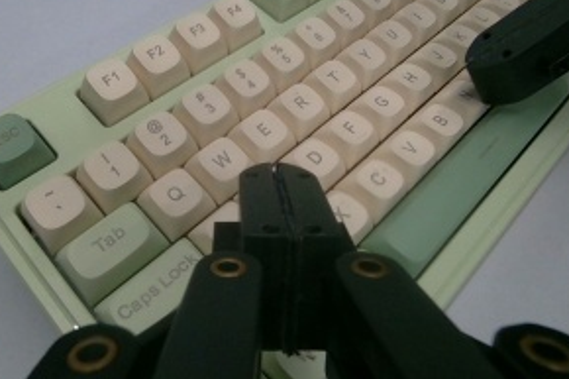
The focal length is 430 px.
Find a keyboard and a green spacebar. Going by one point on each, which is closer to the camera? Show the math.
Keyboard: pixel (307, 75), depth ~ 16.2 cm
Green spacebar: pixel (418, 226), depth ~ 13.1 cm
Comparison: 13.1 < 16.2
Closer: green spacebar
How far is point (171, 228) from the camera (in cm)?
12.5
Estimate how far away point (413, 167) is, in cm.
14.0
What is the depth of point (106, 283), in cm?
11.5
